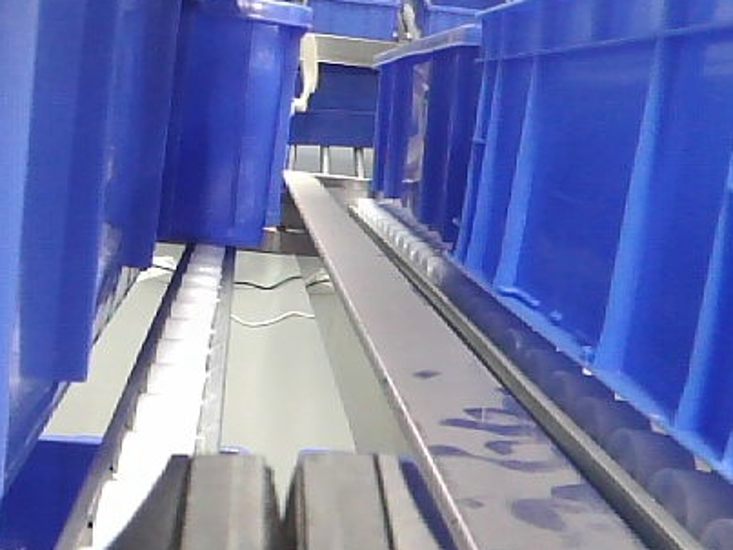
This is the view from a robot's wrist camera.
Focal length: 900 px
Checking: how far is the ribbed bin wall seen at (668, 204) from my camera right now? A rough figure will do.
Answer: around 33 centimeters
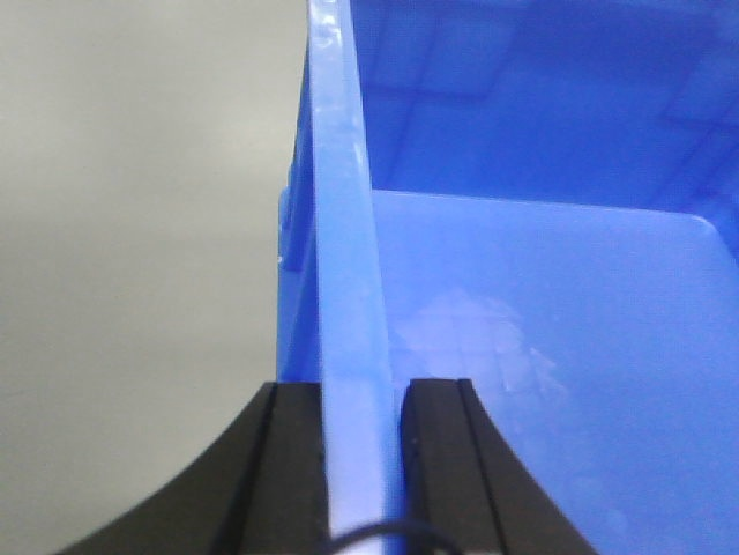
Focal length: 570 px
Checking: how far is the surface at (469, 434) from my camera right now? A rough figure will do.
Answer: around 10 centimeters
